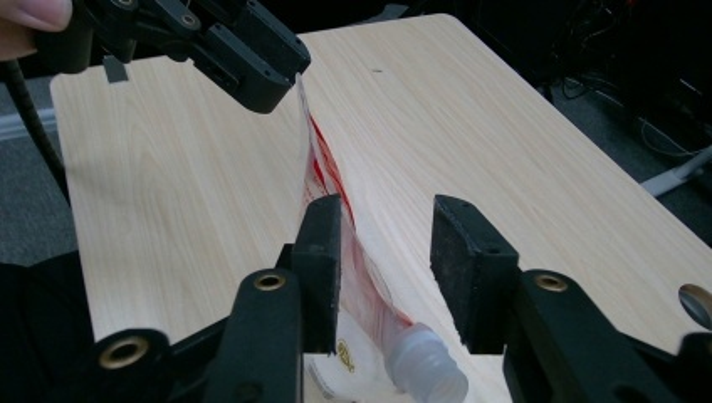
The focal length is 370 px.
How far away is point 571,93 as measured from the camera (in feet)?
5.349

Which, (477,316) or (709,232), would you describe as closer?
(477,316)

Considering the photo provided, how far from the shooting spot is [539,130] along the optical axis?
19.35 inches

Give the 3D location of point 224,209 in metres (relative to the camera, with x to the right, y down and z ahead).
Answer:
(-0.126, 0.008, 0.349)

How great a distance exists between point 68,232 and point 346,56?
888 millimetres

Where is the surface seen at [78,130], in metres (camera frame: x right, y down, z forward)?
(-0.288, -0.074, 0.375)

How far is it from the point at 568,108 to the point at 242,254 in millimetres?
1662

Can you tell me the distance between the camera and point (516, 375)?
0.218ft

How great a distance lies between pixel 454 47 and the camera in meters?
0.572

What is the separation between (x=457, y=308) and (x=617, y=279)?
38.9 cm

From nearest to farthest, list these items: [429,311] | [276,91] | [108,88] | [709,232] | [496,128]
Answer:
[276,91] < [429,311] < [108,88] < [496,128] < [709,232]

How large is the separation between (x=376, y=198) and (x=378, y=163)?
0.161ft

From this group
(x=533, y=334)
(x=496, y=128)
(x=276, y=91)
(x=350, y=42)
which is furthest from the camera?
(x=350, y=42)

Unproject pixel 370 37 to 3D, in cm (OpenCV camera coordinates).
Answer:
(2.2, -24.7, 55.1)

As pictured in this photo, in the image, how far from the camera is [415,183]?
40.4 cm

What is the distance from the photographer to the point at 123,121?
1.278 feet

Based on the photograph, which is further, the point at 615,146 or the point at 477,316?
the point at 615,146

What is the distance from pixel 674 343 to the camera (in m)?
0.345

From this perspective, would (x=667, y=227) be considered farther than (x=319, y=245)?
Yes

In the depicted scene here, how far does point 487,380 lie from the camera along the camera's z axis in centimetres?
29.9

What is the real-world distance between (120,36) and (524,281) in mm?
192

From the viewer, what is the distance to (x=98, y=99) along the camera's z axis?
0.401 metres

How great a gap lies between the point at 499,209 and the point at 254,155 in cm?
27.4
